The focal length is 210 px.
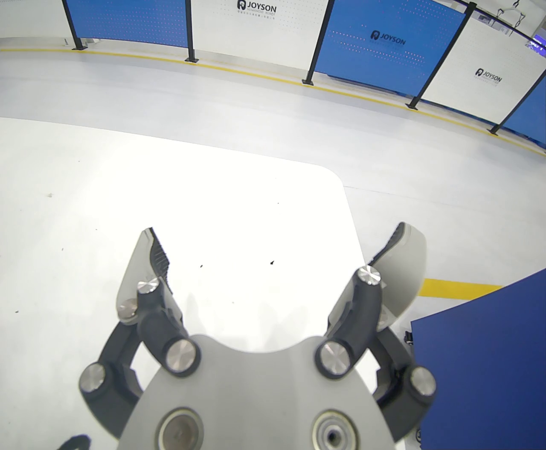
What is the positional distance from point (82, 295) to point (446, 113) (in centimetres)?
405.3

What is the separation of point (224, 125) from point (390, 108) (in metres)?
2.141

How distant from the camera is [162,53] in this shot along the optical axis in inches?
91.07

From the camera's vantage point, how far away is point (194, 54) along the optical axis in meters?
2.274

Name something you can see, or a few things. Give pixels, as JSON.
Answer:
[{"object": "dark blue box", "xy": [482, 362]}]

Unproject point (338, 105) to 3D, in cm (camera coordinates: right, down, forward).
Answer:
(81.6, -125.5, 216.3)

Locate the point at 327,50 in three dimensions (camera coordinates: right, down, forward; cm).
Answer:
(72.7, -191.3, 218.0)

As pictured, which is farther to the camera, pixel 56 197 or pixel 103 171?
pixel 103 171

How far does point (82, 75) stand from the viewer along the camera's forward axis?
5.909 feet

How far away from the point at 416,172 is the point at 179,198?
1961 millimetres

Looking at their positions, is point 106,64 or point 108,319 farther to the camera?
point 106,64

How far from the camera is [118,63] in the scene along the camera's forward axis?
204.5 centimetres

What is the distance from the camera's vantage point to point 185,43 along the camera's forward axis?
2.206 m

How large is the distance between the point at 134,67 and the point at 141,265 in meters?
2.817

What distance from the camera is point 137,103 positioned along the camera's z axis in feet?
5.278

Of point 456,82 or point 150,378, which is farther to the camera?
point 456,82

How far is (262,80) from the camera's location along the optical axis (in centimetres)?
224.3

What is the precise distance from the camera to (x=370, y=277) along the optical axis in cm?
8.0
